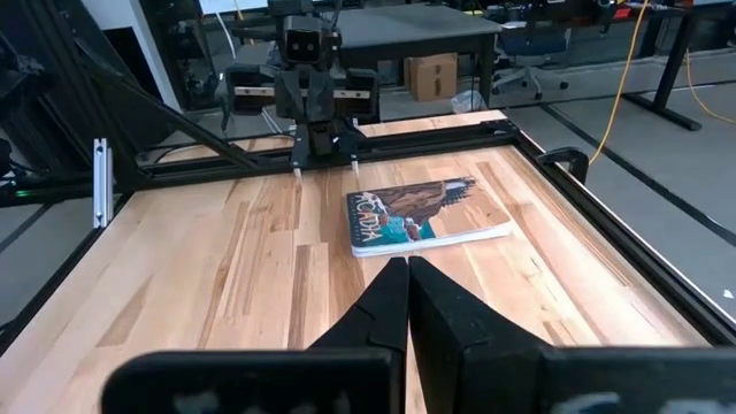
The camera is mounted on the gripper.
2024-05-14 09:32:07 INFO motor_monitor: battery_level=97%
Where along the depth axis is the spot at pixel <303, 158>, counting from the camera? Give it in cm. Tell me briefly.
Approximately 68.3 cm.

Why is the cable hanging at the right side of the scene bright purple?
It isn't purple; the hanging cable is yellow.

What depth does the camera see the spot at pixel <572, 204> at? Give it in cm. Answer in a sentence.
That's 54.5 cm.

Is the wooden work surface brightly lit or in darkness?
The wooden work surface is brightly lit.

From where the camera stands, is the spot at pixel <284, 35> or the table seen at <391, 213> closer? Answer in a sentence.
That's the spot at pixel <284, 35>.

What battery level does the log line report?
The log line reports a battery level of 97%.

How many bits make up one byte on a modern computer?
Eight bits

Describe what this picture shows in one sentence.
A book with an illustrated cover lies on a wooden tabletop with a black frame around it, with robotic equipment at the far side and a gripper in the foreground.

